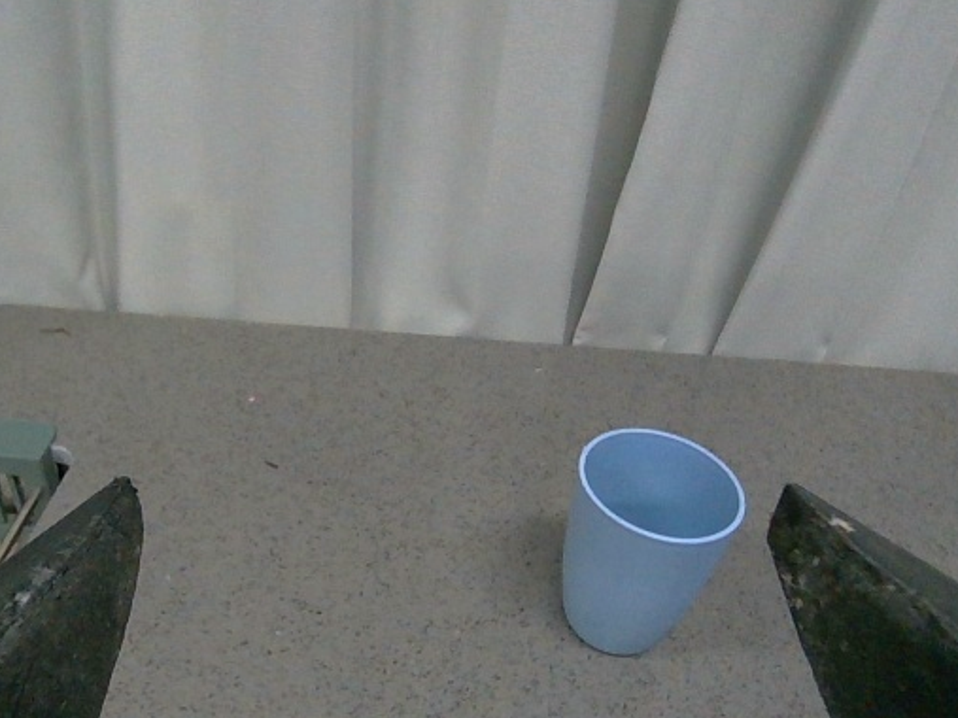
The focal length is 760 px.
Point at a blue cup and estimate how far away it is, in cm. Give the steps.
Position in the image: (656, 512)
Opposite edges: (630, 655), (671, 436)
Apparent span = sqrt((671 - 630)^2 + (655 - 436)^2) = 223 px
Real span ≈ 11.8 cm
Distance = focal length * real span / apparent span = 760 * 11.8 / 223 = 40.2 cm
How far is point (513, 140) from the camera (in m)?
0.57
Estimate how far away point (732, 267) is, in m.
0.64
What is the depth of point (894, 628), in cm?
7.8
